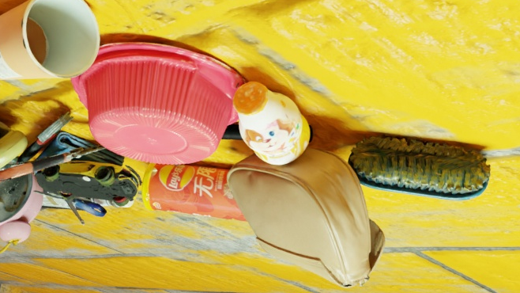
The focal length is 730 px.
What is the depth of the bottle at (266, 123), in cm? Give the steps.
Edges: (238, 87), (300, 155)
Actual size across the line of sight ≈ 9.2 cm
Size in the image = sqrt((300 - 238)^2 + (155 - 87)^2) = 92 px
Depth = focal length * actual size / size in the image = 730 * 9.2 / 92 = 73.0 cm
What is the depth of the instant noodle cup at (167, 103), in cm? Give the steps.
Edges: (71, 80), (244, 80)
Actual size across the line of sight ≈ 18.1 cm
Size in the image = 244 - 71 = 173 px
Depth = focal length * actual size / size in the image = 730 * 18.1 / 173 = 76.4 cm
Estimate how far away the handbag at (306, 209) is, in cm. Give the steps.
Edges: (230, 169), (368, 277)
Actual size across the line of sight ≈ 19.8 cm
Size in the image = sqrt((368 - 230)^2 + (277 - 169)^2) = 175 px
Depth = focal length * actual size / size in the image = 730 * 19.8 / 175 = 82.6 cm
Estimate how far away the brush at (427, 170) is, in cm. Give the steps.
Edges: (349, 156), (489, 177)
Actual size across the line of sight ≈ 15.2 cm
Size in the image = sqrt((489 - 349)^2 + (177 - 156)^2) = 142 px
Depth = focal length * actual size / size in the image = 730 * 15.2 / 142 = 78.1 cm
